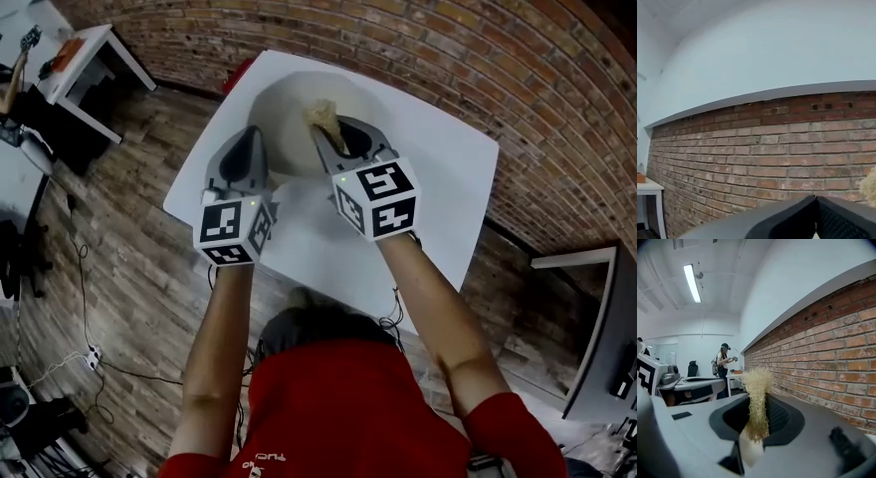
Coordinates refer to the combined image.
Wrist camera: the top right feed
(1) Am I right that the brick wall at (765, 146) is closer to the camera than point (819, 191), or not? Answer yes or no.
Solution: No.
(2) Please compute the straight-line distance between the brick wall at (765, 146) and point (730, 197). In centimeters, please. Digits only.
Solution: 38.6
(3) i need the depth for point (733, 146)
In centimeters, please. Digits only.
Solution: 84.7
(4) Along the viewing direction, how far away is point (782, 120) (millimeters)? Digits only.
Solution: 714
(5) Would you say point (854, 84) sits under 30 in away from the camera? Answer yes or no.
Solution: Yes.
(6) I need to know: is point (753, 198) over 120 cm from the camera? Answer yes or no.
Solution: No.
